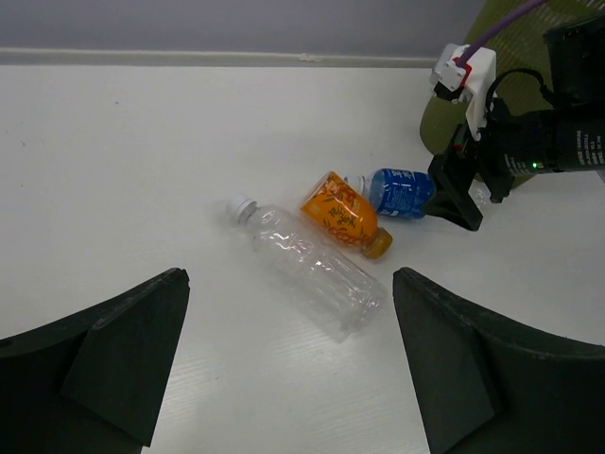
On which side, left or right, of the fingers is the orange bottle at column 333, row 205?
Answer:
Confirmed: right.
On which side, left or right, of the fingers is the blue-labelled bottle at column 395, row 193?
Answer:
Confirmed: right.
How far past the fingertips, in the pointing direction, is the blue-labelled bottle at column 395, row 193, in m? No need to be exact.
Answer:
Roughly 0.26m.
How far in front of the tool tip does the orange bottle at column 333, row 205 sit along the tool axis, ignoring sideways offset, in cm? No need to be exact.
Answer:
22cm or so.
